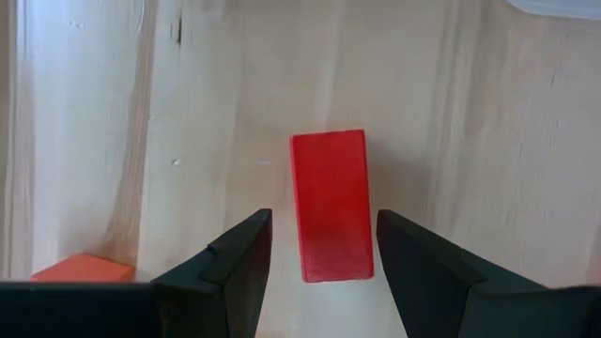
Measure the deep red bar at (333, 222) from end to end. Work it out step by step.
Actual size ≈ 5.8 cm
Edge pixels: (326, 132), (338, 280)
Apparent size = √((338 - 326)² + (280 - 132)²) = 148 px
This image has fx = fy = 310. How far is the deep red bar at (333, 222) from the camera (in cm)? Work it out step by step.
Depth = focal length · actual size / apparent size = 310 · 5.8 / 148 = 12.1 cm
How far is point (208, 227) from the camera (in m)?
0.15
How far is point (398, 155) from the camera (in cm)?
14.7
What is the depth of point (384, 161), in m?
0.15
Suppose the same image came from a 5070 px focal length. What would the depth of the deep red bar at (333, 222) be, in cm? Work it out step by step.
Depth = focal length · actual size / apparent size = 5070 · 5.8 / 148 = 198.7 cm
